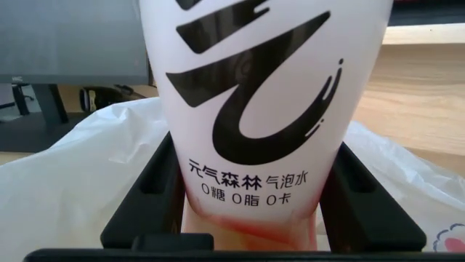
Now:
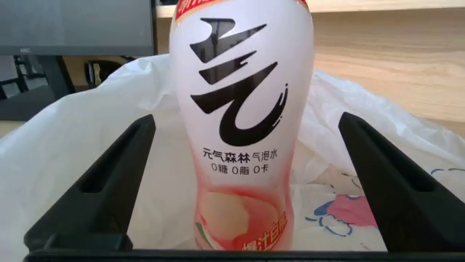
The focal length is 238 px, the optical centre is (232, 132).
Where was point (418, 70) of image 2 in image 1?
[420, 102]
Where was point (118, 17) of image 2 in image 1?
[112, 47]
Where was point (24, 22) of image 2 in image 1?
[18, 51]
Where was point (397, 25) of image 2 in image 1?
[396, 56]
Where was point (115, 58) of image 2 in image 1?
[111, 85]
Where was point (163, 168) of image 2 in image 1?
hidden
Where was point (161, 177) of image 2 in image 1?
hidden
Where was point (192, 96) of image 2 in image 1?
moved
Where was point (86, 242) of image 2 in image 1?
on the gripper
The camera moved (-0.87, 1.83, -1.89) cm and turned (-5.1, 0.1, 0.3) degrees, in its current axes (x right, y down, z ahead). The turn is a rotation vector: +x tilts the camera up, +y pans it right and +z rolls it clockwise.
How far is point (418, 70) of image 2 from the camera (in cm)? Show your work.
Match in image 1: (420, 102)
Lens distortion: small
Corrected for the turn = (420, 102) rotated by (5.1, -0.1, -0.3) degrees = (422, 79)
Shift in y = 79 - 70 = 9 px, too small to triangulate
Depth ≈ 36.0 cm
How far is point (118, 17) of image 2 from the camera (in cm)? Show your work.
Match in image 1: (112, 47)
Lens distortion: small
Corrected for the turn = (112, 47) rotated by (5.1, -0.1, -0.3) degrees = (107, 23)
Shift in x = 107 - 118 = -11 px
Pixels from centre = 107 - 232 = -125 px
Depth = (focal length · move right - pixels from centre · move ahead) / shift = (238 · (-0.87) - (-125) · (-1.89)) / (-11) = (-207.06 - 236.25) / (-11) = -443.31 / (-11) = 40.3 cm
